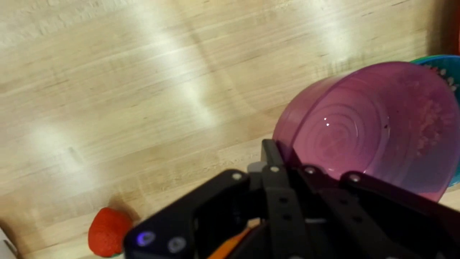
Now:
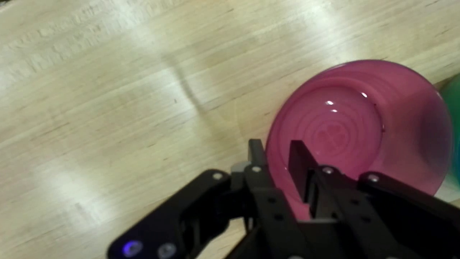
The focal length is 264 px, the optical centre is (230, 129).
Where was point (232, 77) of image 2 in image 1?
[204, 56]
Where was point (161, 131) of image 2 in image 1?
[143, 95]
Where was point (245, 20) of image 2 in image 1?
[217, 10]
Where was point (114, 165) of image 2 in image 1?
[103, 119]
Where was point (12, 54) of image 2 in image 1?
[23, 18]
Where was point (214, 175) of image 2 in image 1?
on the gripper
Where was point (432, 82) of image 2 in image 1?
hidden
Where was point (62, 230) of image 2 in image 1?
[57, 168]
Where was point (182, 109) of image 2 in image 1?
[161, 78]
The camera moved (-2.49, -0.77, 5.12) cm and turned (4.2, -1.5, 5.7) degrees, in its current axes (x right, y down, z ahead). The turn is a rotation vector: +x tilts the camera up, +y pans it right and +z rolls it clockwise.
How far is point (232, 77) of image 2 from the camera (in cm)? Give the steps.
Match in image 1: (204, 56)
Lens distortion: small
Corrected for the turn = (204, 56) rotated by (-4.2, 1.5, -5.7) degrees = (205, 79)
Shift in x = 205 − 232 = -27 px
Pixels from centre = 205 − 230 = -25 px
Depth = (focal length × move right − pixels from centre × move ahead) ÷ shift = (264 × (-2.49) − (-25) × 5.12) ÷ (-27) = (-657.36 − (-128)) ÷ (-27) = -529.36 ÷ (-27) = 19.6 cm
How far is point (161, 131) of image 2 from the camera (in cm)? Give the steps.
Match in image 1: (143, 95)
Lens distortion: small
Corrected for the turn = (143, 95) rotated by (-4.2, 1.5, -5.7) degrees = (149, 123)
Shift in x = 149 − 161 = -12 px
Pixels from centre = 149 − 230 = -81 px
Depth = (focal length × move right − pixels from centre × move ahead) ÷ shift = (264 × (-2.49) − (-81) × 5.12) ÷ (-12) = (-657.36 − (-414.72)) ÷ (-12) = -242.64 ÷ (-12) = 20.2 cm
